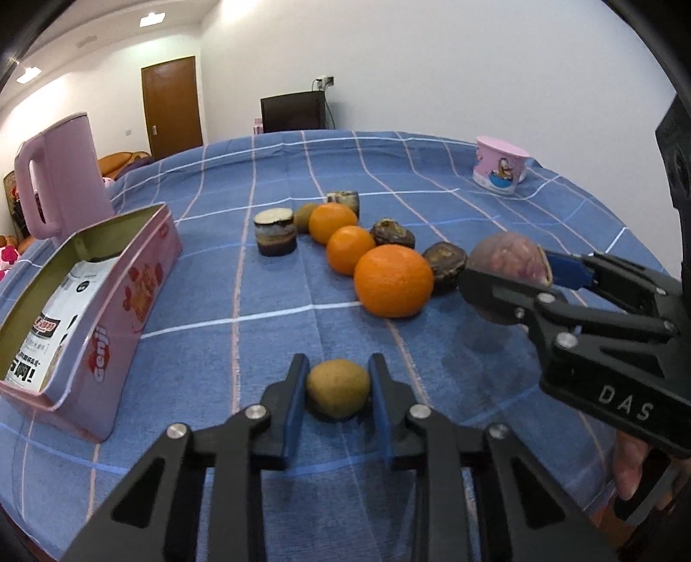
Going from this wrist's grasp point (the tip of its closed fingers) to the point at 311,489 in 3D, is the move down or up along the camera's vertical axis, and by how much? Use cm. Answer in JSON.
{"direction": "down", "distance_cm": 4.1}

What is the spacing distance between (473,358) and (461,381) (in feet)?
0.059

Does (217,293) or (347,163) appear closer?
(217,293)

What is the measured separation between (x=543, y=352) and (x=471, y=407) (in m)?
0.056

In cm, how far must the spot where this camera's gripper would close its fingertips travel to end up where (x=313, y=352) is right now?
1.4

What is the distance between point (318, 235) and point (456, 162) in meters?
0.385

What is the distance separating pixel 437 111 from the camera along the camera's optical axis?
3.127 feet

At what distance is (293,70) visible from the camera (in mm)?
1459

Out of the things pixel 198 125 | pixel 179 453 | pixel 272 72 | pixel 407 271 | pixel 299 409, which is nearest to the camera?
pixel 179 453

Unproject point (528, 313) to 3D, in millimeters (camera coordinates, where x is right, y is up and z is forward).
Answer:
(74, -7, 82)

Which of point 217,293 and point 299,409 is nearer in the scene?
point 299,409

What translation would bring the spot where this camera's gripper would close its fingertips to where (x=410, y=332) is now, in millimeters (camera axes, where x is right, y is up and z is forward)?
(41, 14, 14)

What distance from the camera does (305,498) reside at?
7.9 centimetres

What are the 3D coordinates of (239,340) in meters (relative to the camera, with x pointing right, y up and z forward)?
(-0.055, -0.025, 0.138)

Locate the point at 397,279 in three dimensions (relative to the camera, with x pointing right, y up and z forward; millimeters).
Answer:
(31, 9, 136)

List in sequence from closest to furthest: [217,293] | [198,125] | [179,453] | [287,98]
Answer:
[179,453] → [217,293] → [287,98] → [198,125]

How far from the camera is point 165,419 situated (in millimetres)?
99

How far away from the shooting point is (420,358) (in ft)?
0.430

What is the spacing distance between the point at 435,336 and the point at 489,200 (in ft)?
0.968

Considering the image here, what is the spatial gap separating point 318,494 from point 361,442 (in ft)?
0.096

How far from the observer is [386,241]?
0.609 ft

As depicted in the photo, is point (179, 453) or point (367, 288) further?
point (367, 288)

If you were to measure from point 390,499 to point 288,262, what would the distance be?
16.7 centimetres

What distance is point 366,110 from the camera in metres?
1.256

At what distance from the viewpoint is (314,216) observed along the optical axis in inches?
8.01

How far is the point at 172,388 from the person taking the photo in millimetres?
113

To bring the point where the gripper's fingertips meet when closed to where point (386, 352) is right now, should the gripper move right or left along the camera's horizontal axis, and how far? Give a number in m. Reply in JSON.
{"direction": "right", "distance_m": 0.025}
